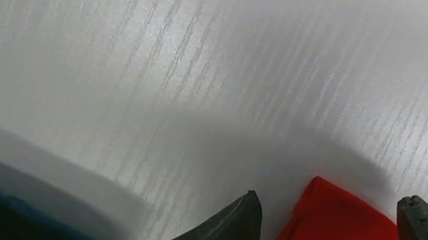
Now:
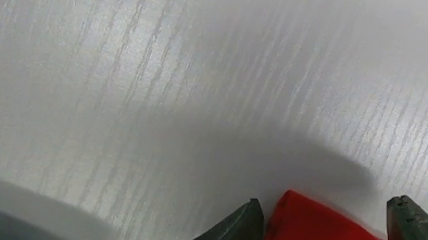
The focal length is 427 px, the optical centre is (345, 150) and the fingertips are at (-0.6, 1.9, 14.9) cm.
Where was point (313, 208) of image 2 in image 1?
[340, 197]
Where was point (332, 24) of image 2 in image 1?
[362, 24]
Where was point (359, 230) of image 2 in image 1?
[387, 223]
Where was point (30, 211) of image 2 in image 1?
[71, 181]
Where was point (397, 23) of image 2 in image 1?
[427, 23]
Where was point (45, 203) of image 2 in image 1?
[84, 175]
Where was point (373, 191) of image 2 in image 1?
[400, 184]
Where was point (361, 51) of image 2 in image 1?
[391, 50]
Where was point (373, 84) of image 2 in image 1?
[403, 79]
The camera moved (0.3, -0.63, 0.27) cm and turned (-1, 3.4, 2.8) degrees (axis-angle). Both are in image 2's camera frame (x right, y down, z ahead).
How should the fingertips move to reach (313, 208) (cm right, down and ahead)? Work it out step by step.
Same point in image 1: (340, 197)
Lens distortion: small
Corrected for the turn = (340, 197) rotated by (1, -3.4, -2.8) degrees = (317, 190)
Disparity in y = 190 - 208 = -18 px
Pixels from centre = 190 - 150 = 40 px
Depth = (focal length · move down - pixels from centre · move ahead) / disparity = (427 · (-0.63) - 40 · 0.27) / (-18) = (-269.01 - 10.8) / (-18) = -279.81 / (-18) = 15.5 cm
Right of the camera = (x - centre x) · depth / focal length = (313 - 345) · 15.5 / 427 = -1.2 cm
Down from the camera = (y - centre y) · depth / focal length = (208 - 150) · 15.5 / 427 = 2.1 cm
From the fingertips = (right, down, depth) - fingertips = (-1.2, 2.1, 15.5) - (-0.6, 1.9, 14.9) = (-0.6, 0.2, 0.6) cm
Between the fingers? yes
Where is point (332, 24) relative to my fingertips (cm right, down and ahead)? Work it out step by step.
Same point in image 1: (362, 24)
Lens distortion: small
Corrected for the turn = (362, 24) rotated by (1, -3.4, -2.8) degrees = (330, 16)
Disparity in y = 16 - 24 = -8 px, too small to triangulate
Estimated depth ≈ 14.2 cm
Right of the camera = (x - centre x) · depth / focal length = (332 - 345) · 14.2 / 427 = -0.4 cm
Down from the camera = (y - centre y) · depth / focal length = (24 - 150) · 14.2 / 427 = -4.2 cm
From the fingertips = (right, down, depth) - fingertips = (-0.4, -4.2, 14.2) - (-0.6, 1.9, 14.9) = (0.2, -6.1, -0.7) cm
Between the fingers? no
